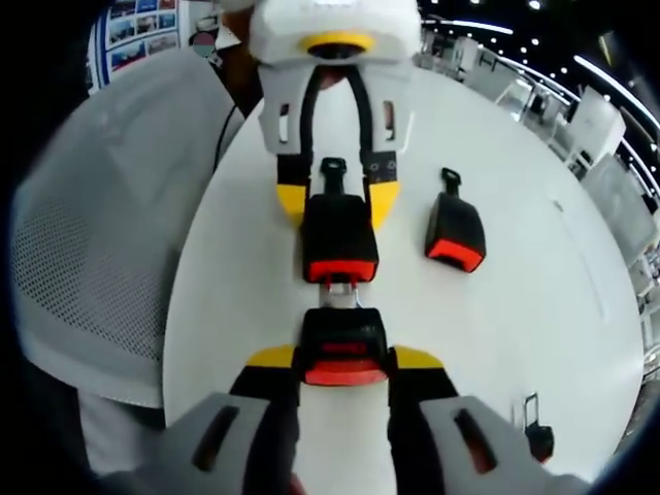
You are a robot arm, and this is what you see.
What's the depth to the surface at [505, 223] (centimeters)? 21.1 cm
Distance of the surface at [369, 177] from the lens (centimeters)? 14.0 cm
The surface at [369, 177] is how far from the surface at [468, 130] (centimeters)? 42.6 cm
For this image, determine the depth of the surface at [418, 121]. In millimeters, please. 349 mm
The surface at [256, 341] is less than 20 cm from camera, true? yes
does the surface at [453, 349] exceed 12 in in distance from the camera no
